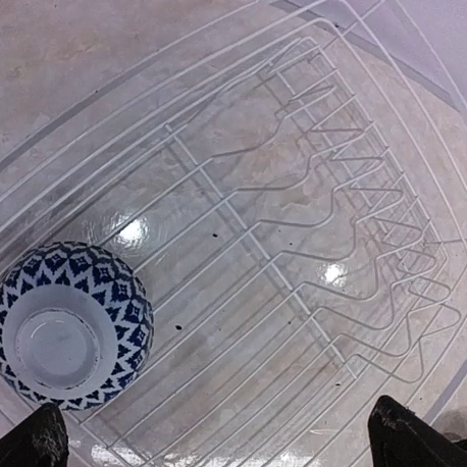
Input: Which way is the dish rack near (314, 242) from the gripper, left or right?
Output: right
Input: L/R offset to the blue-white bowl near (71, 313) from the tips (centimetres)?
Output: 7.5 cm to the left
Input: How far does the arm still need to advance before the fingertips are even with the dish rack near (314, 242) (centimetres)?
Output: 21.9 cm
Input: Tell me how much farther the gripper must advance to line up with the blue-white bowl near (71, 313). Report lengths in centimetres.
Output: 8.2 cm
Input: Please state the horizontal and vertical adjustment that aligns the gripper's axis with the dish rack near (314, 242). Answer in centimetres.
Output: 9.1 cm to the right, 4.7 cm down
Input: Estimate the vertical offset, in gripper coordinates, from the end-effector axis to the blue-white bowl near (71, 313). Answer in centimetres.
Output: 2.3 cm down
